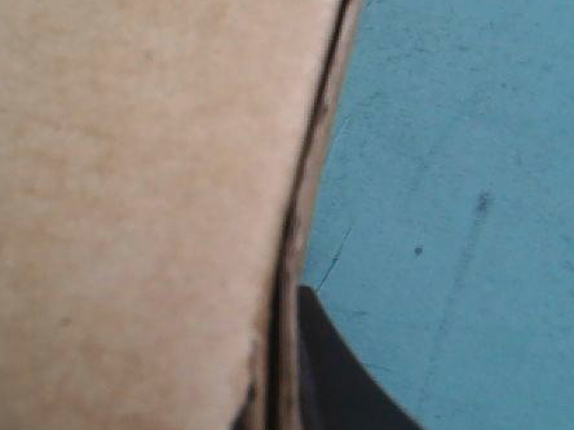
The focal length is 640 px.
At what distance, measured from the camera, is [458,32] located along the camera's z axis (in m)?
0.310

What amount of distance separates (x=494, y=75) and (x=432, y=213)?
75 millimetres

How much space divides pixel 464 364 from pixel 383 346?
35mm

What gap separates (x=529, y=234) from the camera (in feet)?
0.969

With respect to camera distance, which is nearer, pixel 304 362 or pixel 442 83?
pixel 304 362

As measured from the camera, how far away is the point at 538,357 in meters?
0.286

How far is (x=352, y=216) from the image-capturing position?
29.2cm

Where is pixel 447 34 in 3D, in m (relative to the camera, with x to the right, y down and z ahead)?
(0.078, -0.088, 0.310)

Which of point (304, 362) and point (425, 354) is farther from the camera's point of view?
point (425, 354)

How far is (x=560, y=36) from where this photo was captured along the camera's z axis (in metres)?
0.313

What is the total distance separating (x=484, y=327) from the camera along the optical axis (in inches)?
11.30

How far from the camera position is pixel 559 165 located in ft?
0.991

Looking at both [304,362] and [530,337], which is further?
[530,337]

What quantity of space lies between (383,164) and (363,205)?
2.2cm

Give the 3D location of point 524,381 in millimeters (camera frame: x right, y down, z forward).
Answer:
(100, 70, 284)

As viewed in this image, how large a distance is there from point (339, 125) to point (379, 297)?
0.264 ft

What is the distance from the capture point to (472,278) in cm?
29.0

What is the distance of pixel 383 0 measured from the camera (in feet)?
1.018

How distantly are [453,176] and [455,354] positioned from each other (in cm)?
7.9

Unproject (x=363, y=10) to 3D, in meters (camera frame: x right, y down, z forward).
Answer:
(0.038, -0.100, 0.309)

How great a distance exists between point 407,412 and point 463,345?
0.037 m
